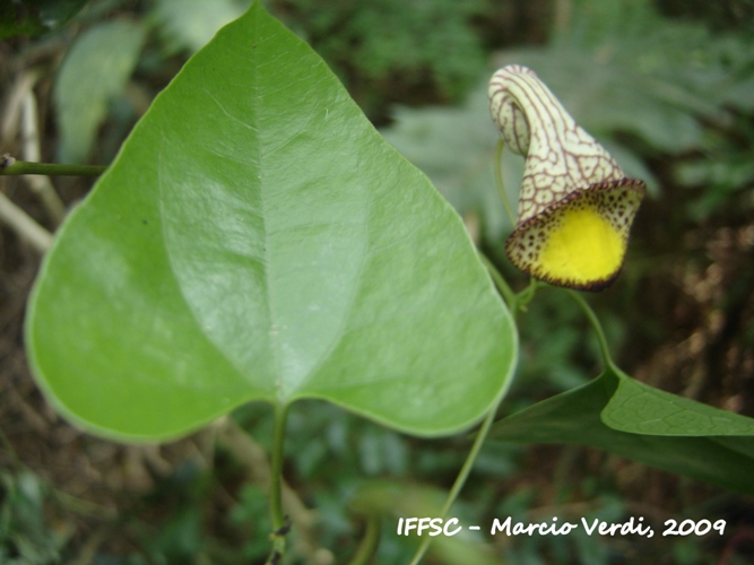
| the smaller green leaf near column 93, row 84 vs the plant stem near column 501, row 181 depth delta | 4.7in |
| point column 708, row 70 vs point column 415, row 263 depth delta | 6.0in |
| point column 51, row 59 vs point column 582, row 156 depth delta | 6.1in |
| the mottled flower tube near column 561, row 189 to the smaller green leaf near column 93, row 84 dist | 7.3in |
